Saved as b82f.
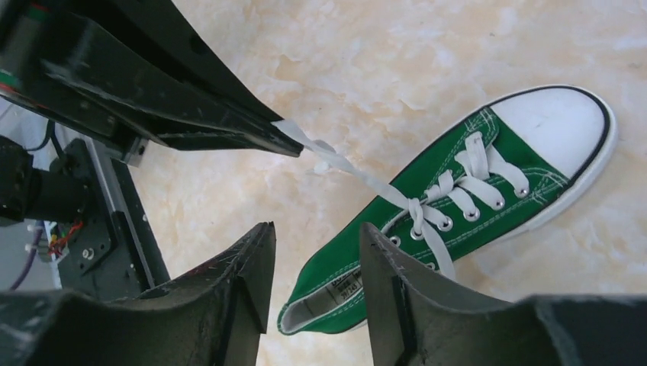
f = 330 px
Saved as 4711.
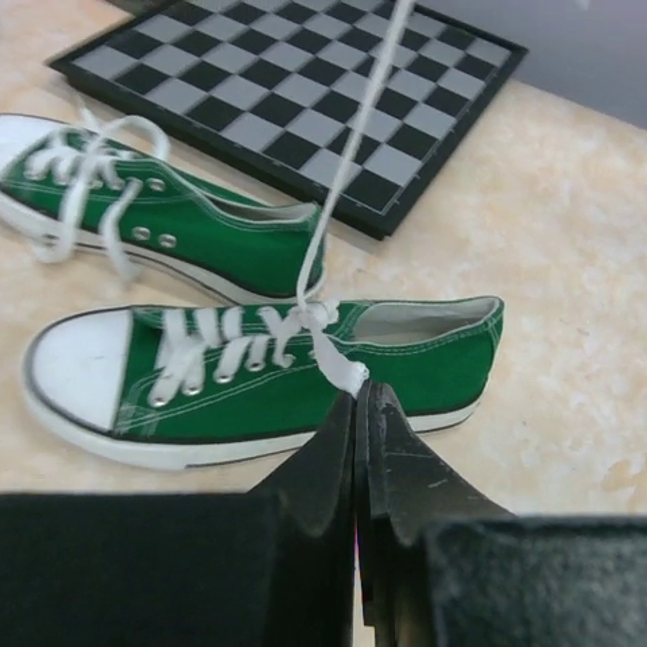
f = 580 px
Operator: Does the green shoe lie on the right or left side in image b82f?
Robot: right
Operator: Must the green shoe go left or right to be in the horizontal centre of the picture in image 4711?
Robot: right
